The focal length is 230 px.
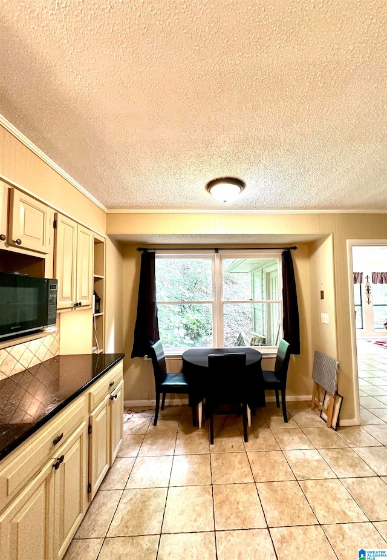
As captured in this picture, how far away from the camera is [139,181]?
204 cm

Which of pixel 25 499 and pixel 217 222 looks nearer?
pixel 25 499

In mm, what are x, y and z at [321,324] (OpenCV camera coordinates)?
(1700, 592, 3064)

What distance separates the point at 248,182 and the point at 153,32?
1381 millimetres

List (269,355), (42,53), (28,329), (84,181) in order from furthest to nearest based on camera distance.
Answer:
(269,355)
(84,181)
(28,329)
(42,53)

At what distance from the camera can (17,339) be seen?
4.34 ft

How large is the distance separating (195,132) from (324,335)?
9.29ft

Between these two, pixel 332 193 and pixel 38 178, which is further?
pixel 332 193

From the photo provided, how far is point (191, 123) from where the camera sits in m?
1.34

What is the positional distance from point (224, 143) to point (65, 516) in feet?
7.95

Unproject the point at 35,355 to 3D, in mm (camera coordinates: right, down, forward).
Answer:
(-1310, 624, 1926)

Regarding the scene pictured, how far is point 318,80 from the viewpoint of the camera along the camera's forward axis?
106 cm

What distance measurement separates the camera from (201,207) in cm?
269

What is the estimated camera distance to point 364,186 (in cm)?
219

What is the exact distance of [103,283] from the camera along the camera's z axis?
8.63 feet

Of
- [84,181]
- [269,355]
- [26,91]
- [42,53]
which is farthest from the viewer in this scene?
[269,355]

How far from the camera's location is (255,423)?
9.00ft

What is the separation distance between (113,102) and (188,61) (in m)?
0.44

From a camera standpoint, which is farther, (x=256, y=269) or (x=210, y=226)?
(x=256, y=269)

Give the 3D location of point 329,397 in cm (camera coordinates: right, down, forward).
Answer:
(162, 140, 276)

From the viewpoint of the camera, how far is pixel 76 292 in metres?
2.03

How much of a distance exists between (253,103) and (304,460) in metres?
2.83

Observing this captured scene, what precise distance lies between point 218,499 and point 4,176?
260 cm
